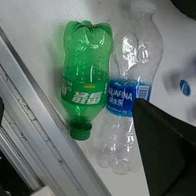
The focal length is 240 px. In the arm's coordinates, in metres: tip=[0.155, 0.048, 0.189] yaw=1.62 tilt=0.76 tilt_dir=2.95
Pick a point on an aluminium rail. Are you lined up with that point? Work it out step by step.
Aluminium rail: pixel (8, 86)
Spot straight below the gripper: (43, 69)
Error right in the image ≈ -0.049 m
Error up in the image ≈ -0.025 m
Image right, in the arm's axes = (cos(yaw), sin(yaw)) = (cos(1.62), sin(1.62)) = (-0.049, 0.999)
Image up, in the arm's axes = (-sin(yaw), cos(yaw)) = (-0.999, -0.049)
Move = error right · image right + error up · image up = -0.049 · (-0.049, 0.999) + (-0.025) · (-0.999, -0.049) = (0.027, -0.048) m
Goal = tip + move = (0.155, 0.048) + (0.027, -0.048) = (0.182, 0.000) m
Length of the move = √(0.027² + (-0.048)²) = 0.055 m
Lined up (within 0.02 m)? 0.055 ≥ 0.02, so no
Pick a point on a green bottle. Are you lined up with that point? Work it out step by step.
Green bottle: pixel (85, 80)
Spot straight below the gripper: (43, 69)
Error right in the image ≈ 0.045 m
Error up in the image ≈ -0.008 m
Image right, in the arm's axes = (cos(yaw), sin(yaw)) = (cos(1.62), sin(1.62)) = (-0.049, 0.999)
Image up, in the arm's axes = (-sin(yaw), cos(yaw)) = (-0.999, -0.049)
Move = error right · image right + error up · image up = 0.045 · (-0.049, 0.999) + (-0.008) · (-0.999, -0.049) = (0.006, 0.045) m
Goal = tip + move = (0.155, 0.048) + (0.006, 0.045) = (0.161, 0.093) m
Length of the move = √(0.006² + 0.045²) = 0.045 m
Lined up (within 0.02 m)? 0.045 ≥ 0.02, so no
